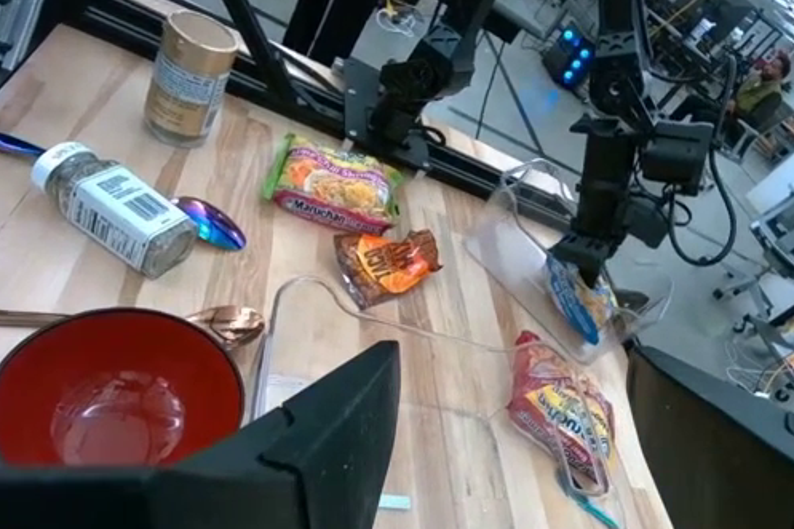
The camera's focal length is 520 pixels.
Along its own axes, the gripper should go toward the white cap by 0.304 m left and 0.012 m up.
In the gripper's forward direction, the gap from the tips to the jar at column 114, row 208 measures 0.266 m.
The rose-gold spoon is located 0.330 m from the end effector's fingertips.
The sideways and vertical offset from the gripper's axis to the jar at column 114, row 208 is 0.265 m left and 0.028 m down.
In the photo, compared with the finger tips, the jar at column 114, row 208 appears higher.
